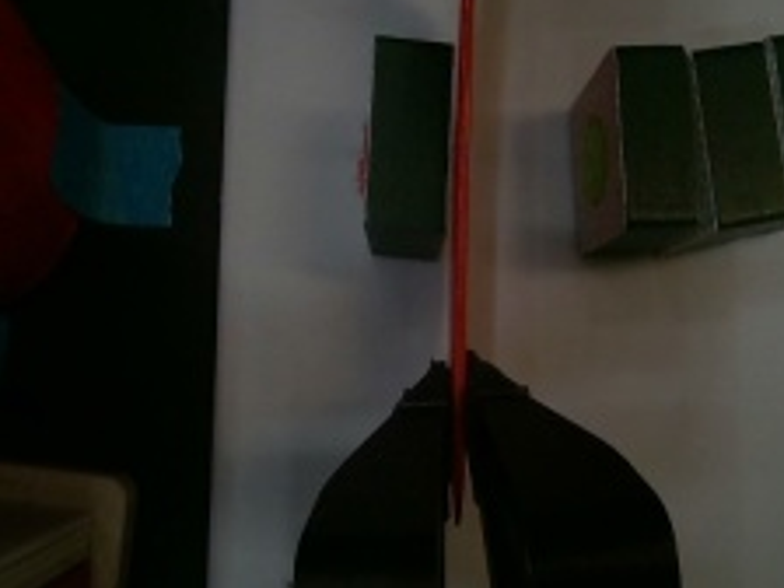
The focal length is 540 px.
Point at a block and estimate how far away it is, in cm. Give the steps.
Position in the image: (411, 78)
Endpoints: (368, 146), (445, 149)
Span in pixels = √((445 - 368)² + (149 - 146)²) = 77 px
Physical span ≈ 1.6 cm
Distance from the camera = focal length · physical span / span in pixels = 540 · 1.6 / 77 = 11.2 cm
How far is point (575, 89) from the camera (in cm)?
15.5
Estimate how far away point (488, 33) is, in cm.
15.5
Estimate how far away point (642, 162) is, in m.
0.119
